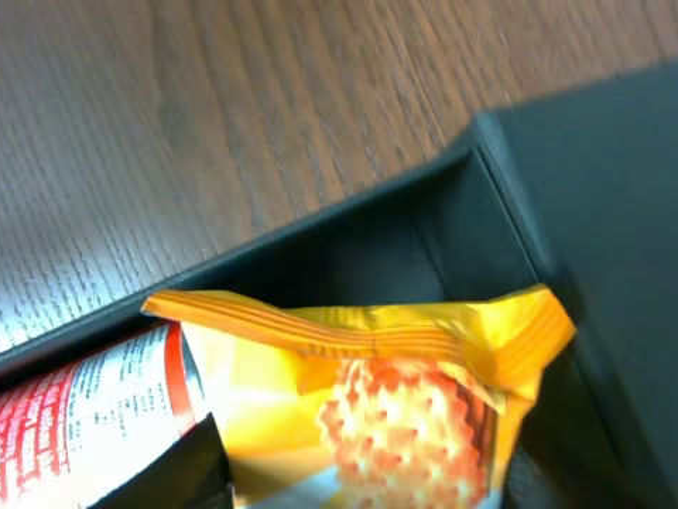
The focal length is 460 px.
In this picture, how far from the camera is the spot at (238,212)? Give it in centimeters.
17.6 centimeters
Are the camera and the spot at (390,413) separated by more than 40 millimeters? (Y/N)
Y
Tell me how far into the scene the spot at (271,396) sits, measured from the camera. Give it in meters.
0.071 meters
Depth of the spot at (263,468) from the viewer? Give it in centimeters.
7.3 centimeters
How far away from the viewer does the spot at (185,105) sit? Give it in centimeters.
17.7 centimeters
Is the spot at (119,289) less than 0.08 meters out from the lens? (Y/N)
N
